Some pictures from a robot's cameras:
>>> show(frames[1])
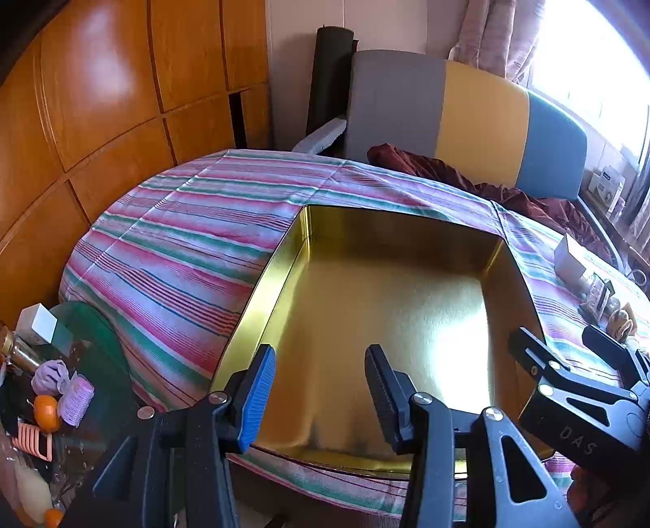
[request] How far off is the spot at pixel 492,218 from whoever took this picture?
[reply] 37.7 cm.
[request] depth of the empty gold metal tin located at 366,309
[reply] 25.8 cm.
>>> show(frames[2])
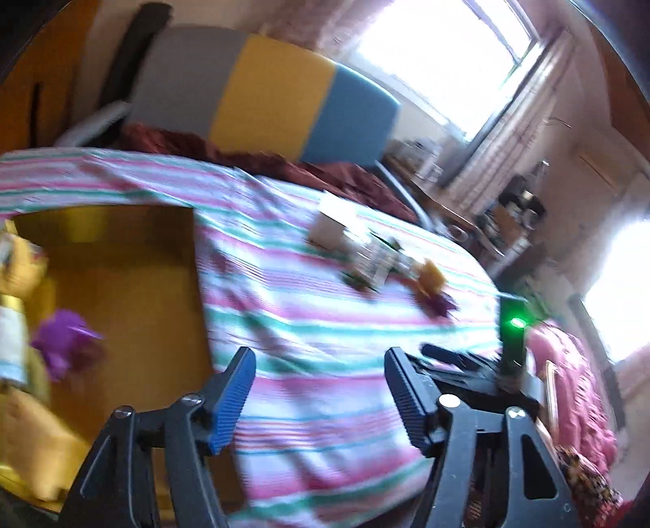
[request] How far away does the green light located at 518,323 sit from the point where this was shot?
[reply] 14.4 cm.
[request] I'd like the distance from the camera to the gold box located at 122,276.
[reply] 19.7 cm.
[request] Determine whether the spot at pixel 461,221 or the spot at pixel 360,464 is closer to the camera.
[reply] The spot at pixel 360,464.
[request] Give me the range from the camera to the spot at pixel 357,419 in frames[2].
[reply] 21.1 cm.
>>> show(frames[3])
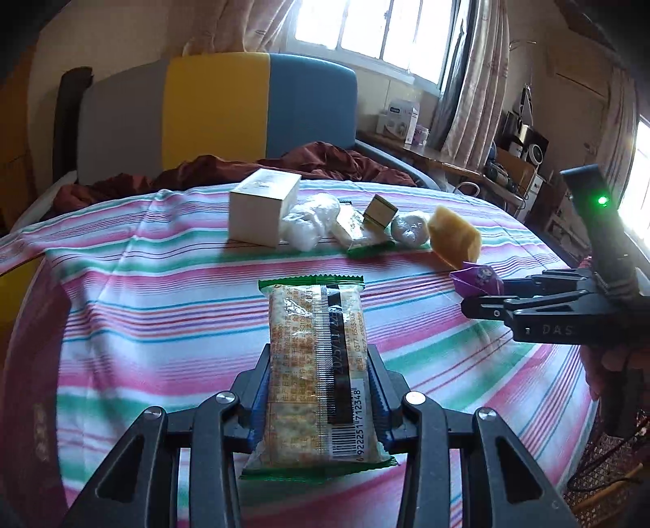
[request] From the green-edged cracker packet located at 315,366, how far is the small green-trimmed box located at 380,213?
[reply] 20.4 cm.
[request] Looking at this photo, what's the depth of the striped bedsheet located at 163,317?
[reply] 15.0 cm.
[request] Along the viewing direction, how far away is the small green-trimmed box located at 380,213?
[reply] 25.6 cm.
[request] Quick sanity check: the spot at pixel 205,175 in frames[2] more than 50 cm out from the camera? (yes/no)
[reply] No.
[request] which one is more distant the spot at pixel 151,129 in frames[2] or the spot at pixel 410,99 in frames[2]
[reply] The spot at pixel 410,99 in frames[2].
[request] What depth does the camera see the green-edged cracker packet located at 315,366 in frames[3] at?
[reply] 9.6 cm.
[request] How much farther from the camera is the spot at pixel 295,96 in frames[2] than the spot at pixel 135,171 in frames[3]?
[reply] 12.3 cm.
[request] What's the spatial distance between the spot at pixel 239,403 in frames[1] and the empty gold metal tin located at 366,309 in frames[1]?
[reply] 19.9 cm.
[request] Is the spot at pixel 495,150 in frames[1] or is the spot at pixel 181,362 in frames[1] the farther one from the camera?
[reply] The spot at pixel 495,150 in frames[1].
